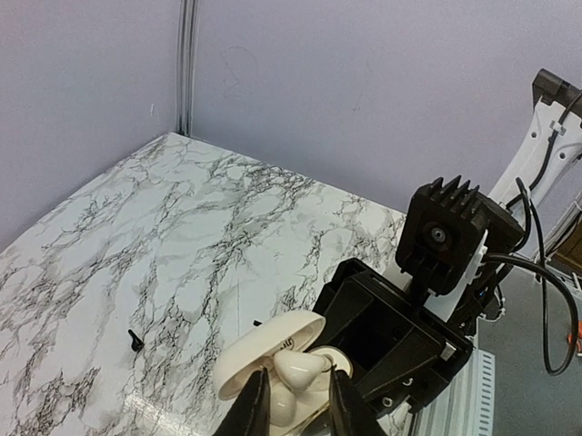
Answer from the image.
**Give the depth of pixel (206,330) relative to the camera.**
approximately 0.384 metres

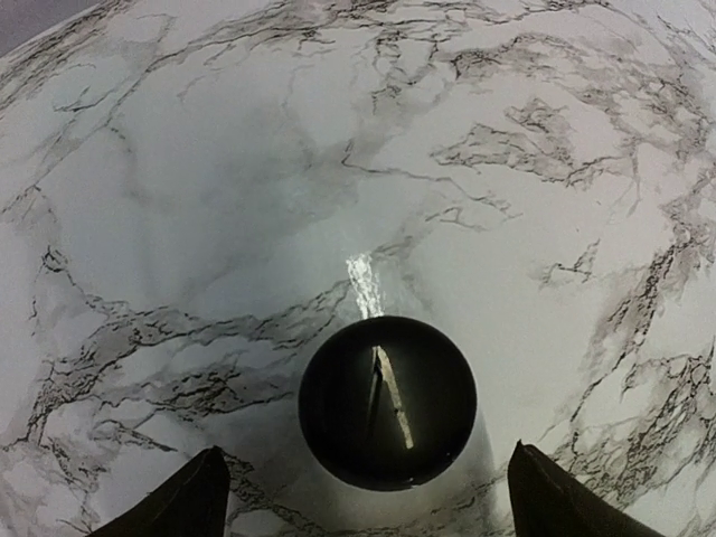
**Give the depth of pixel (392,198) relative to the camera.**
approximately 0.124 metres

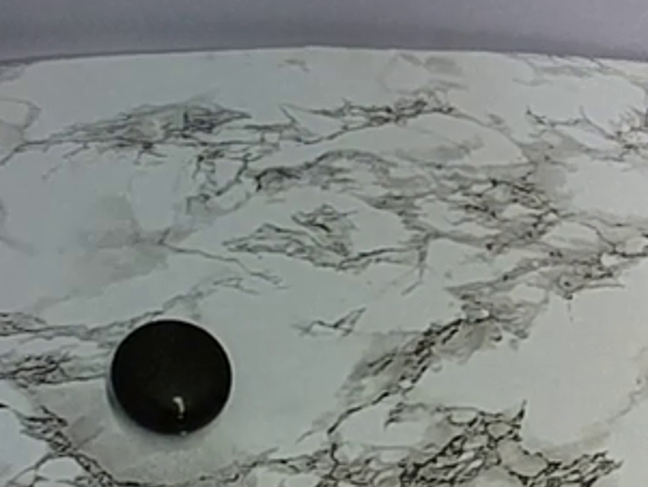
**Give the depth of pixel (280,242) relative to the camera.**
approximately 0.363 metres

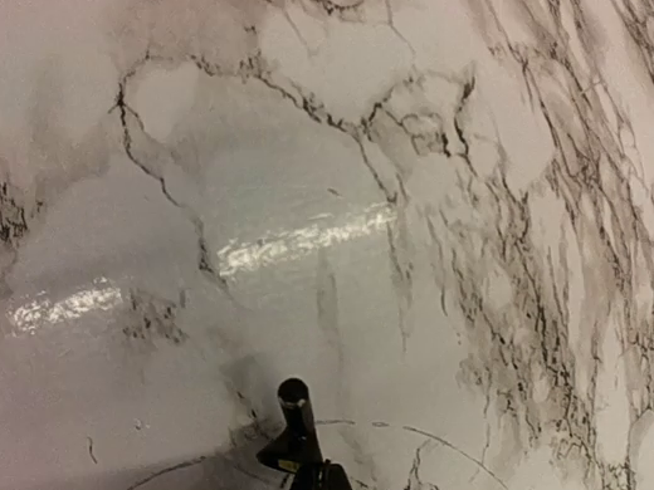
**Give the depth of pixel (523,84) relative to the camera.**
approximately 0.129 metres

